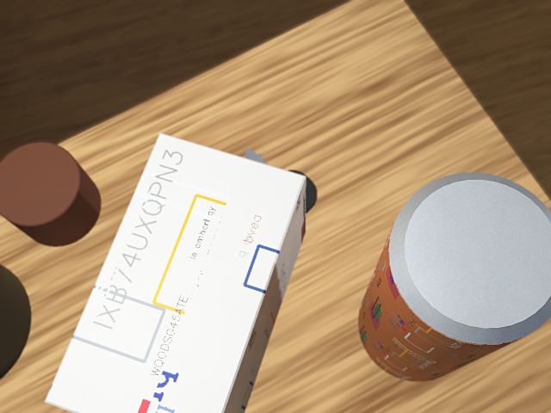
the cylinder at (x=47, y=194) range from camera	31.5 cm.
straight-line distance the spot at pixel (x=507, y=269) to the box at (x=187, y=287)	11.8 cm.
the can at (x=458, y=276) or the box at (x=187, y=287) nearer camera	The can.
